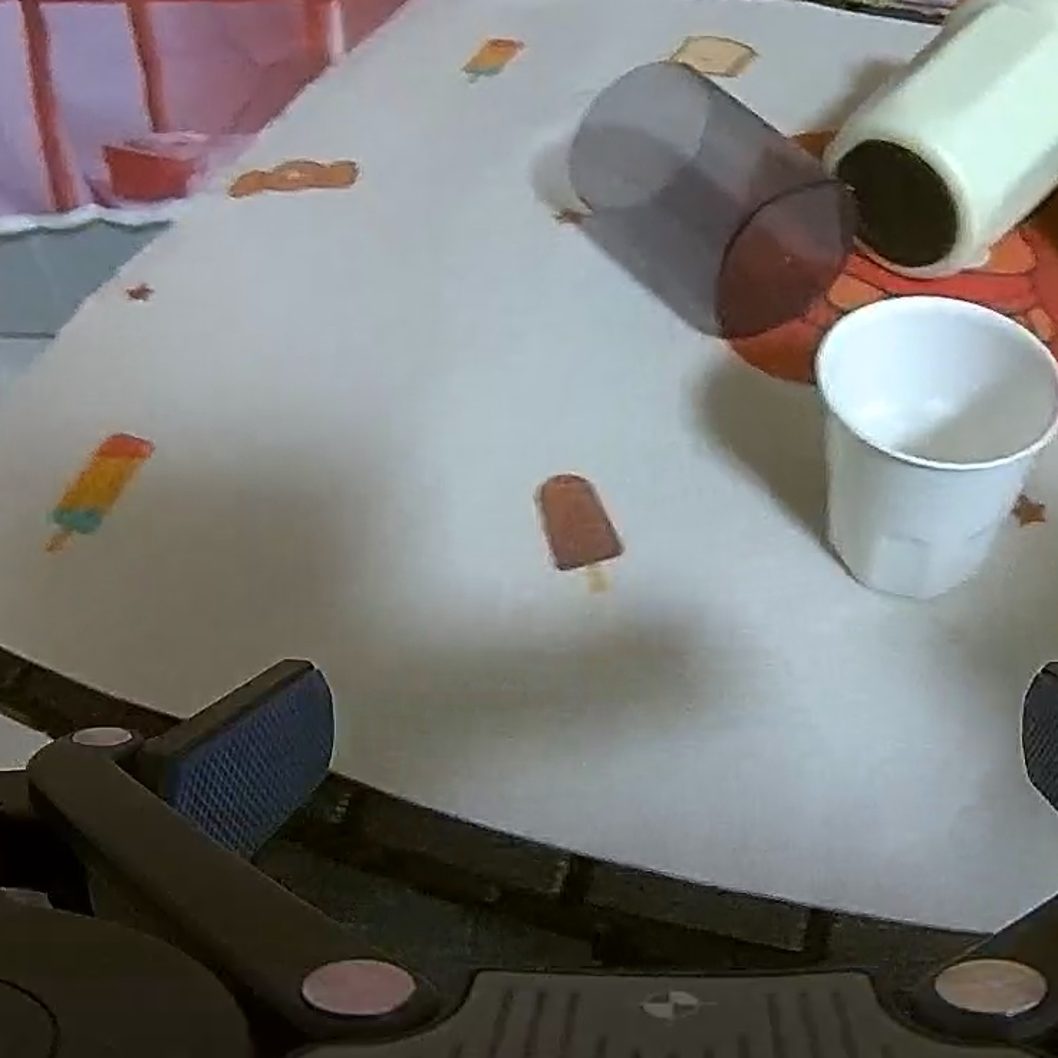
**Question:** Using only one horizontal arrow key, which one, right or left, walks a crosshair from the grey tumbler at (708,217) onto the cream cup at (982,118)?
**Answer:** right

**Question:** From the camera's view, can you rule out the cream cup at (982,118) being to the left of the grey tumbler at (708,217)?
**Answer:** yes

